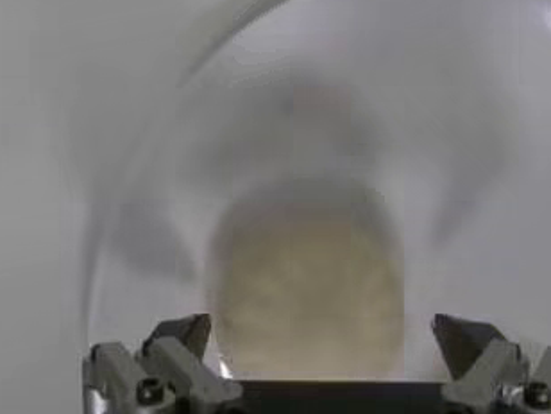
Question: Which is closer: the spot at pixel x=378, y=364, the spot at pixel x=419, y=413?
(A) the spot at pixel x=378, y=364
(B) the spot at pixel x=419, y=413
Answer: B

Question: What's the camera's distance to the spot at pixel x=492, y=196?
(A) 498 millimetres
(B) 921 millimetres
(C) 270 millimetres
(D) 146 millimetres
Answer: C

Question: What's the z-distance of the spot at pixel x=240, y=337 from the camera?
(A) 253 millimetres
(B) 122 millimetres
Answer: A

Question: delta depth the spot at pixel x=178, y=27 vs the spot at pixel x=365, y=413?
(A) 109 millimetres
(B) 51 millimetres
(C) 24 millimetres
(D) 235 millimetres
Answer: A

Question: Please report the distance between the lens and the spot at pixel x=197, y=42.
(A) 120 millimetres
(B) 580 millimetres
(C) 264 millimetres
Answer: C

